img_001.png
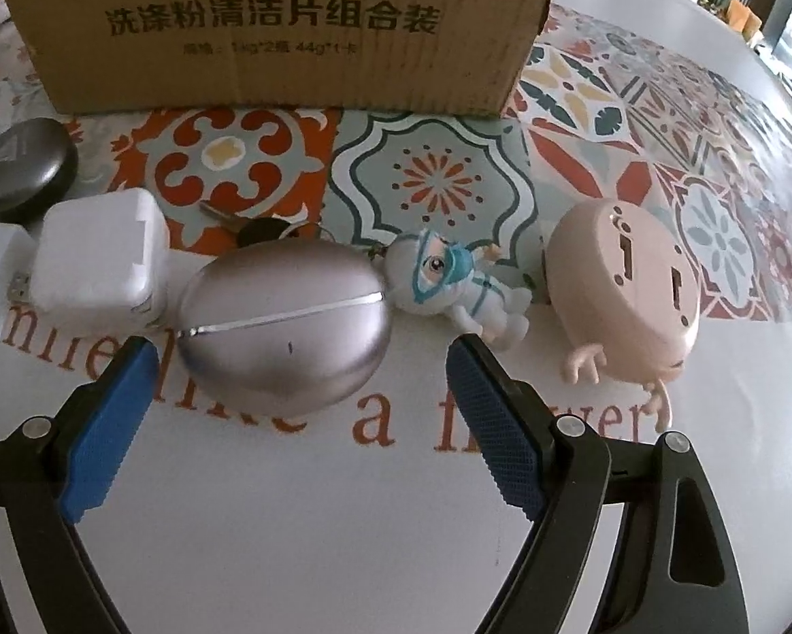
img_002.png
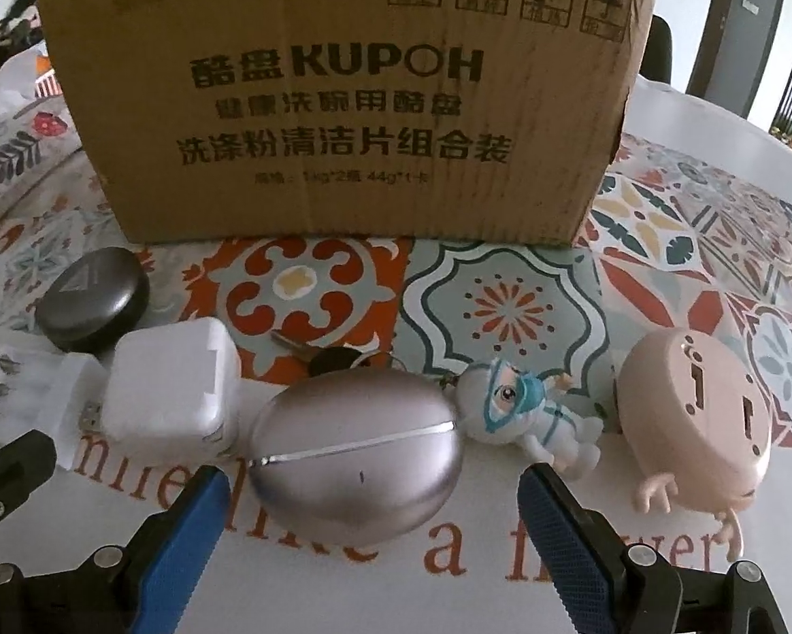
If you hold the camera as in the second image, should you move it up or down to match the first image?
down

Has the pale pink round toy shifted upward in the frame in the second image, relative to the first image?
no

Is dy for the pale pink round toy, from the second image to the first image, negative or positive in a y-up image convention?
positive

